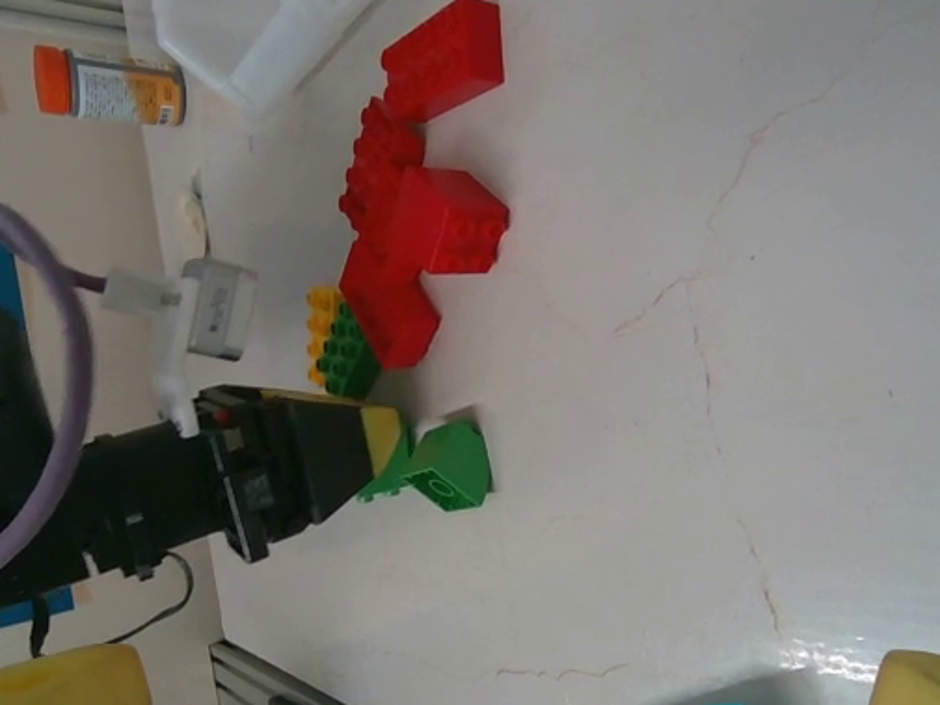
**Question:** In the picture, do the jaws of the gripper sit to the left or to the right of the red lego at [447, 62]?
**Answer:** Right

**Question:** The green brick at [447, 471] doesn't move. Which direction in the frame, up or down, does the red lego at [447, 62] have to travel to reach it?
**Answer:** Down

**Question:** To close up the space between the gripper and the green brick at [447, 471], which way should the gripper move sideways?
**Answer:** Left

